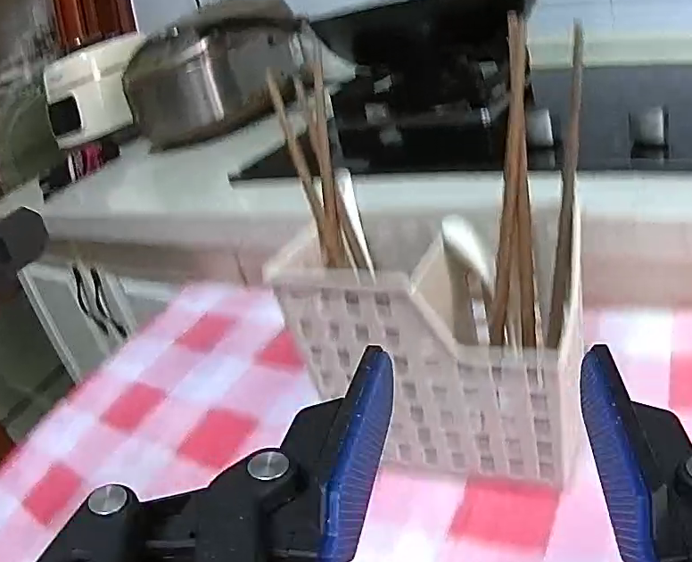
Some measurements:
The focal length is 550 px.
farthest of the white perforated utensil holder at 473,389 and point 661,118 ... point 661,118
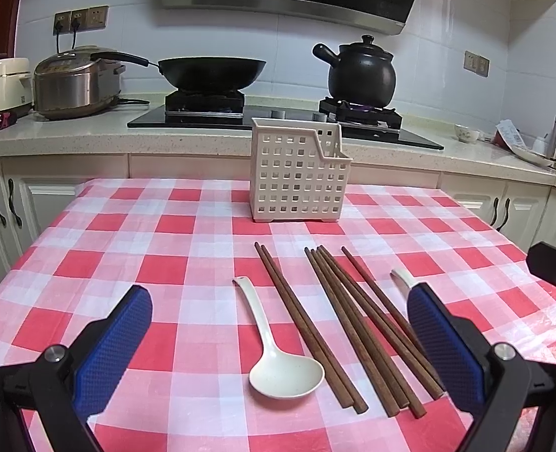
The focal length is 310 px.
farthest of the wok at 211,72 and point 485,27 ... point 485,27
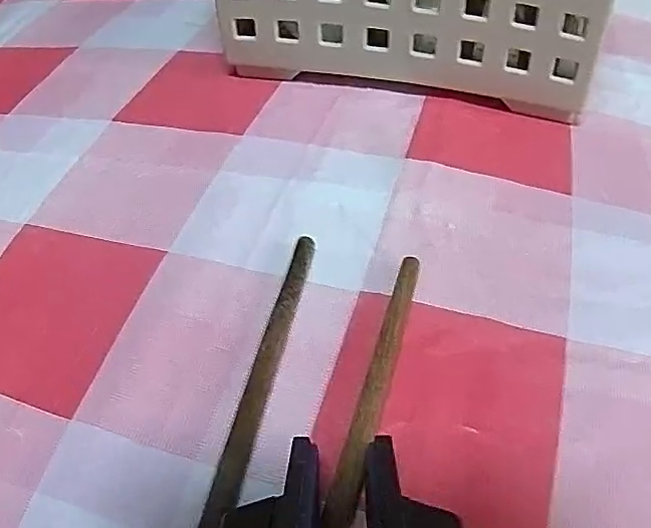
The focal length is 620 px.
farthest of point 586,373 and point 491,136 ... point 491,136
